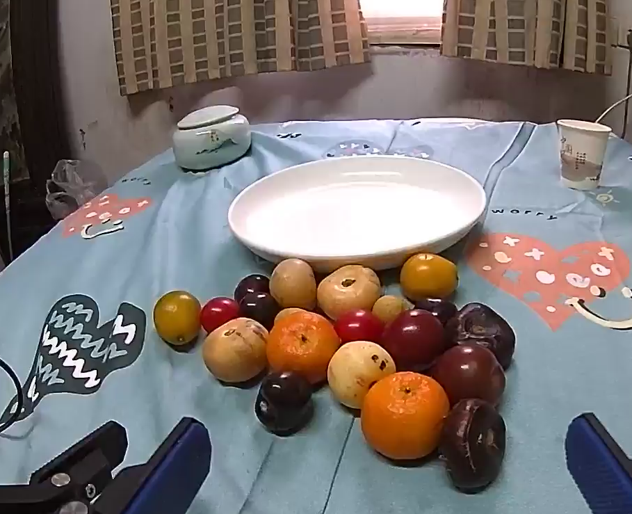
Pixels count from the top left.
Q1. Is the paper cup near (582, 153) or is the dark fruit near (473, 444) the farther one from the camera?
A1. The farther one is the paper cup.

Q2. Is the point at (504, 336) or is the empty white oval plate near (357, 208) the farther one from the camera?
A2. The farther one is the empty white oval plate near (357, 208).

Q3. Is the point at (263, 215) or is the point at (181, 161) the farther one from the camera?
A3. The farther one is the point at (181, 161).

